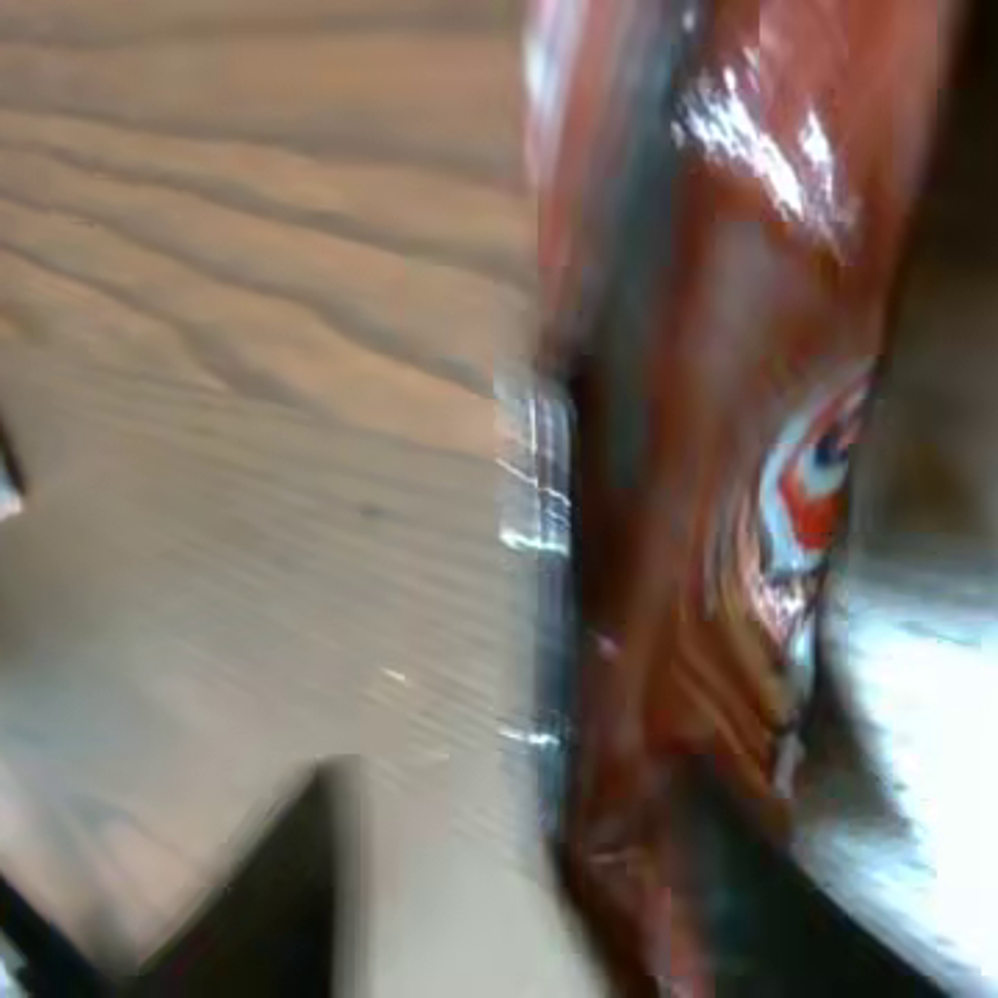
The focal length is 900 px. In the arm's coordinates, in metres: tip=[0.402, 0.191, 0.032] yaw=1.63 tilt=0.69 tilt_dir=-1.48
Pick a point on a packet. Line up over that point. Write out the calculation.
Packet: at (730, 472)
Spot straight below the gripper: (688, 641)
Error right in the picture: about 0.012 m
Error up in the picture: about 0.037 m
Picture right, in the arm's axes = (cos(yaw), sin(yaw)) = (cos(1.63), sin(1.63)) = (-0.059, 0.998)
Picture up, in the arm's axes = (-sin(yaw), cos(yaw)) = (-0.998, -0.059)
Move = error right * picture right + error up * picture up = 0.012 * (-0.059, 0.998) + 0.037 * (-0.998, -0.059) = (-0.038, 0.010) m
Goal = tip + move = (0.402, 0.191) + (-0.038, 0.010) = (0.364, 0.201) m
Length of the move = sqrt((-0.038)^2 + 0.010^2) = 0.039 m
Lined up already (within 0.02 m)? 0.039 >= 0.02, so no
